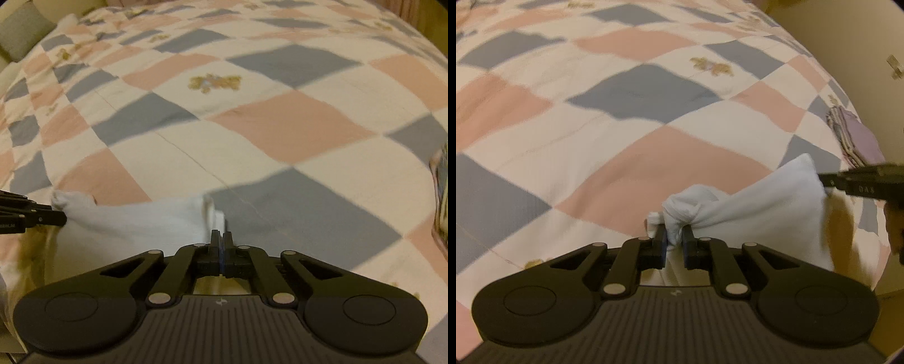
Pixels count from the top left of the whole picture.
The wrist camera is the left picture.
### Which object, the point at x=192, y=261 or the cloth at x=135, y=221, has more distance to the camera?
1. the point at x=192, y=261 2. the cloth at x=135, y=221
2.

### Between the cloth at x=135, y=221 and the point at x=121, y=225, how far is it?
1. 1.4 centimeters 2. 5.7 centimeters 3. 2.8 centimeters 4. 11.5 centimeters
1.

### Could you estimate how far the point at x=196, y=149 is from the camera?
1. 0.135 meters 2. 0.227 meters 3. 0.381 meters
2.

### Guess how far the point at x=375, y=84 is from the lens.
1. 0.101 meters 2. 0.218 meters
2.

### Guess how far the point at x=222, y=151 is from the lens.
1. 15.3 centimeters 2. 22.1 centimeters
2.

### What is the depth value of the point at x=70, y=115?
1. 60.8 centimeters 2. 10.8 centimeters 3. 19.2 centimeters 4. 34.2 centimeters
4.

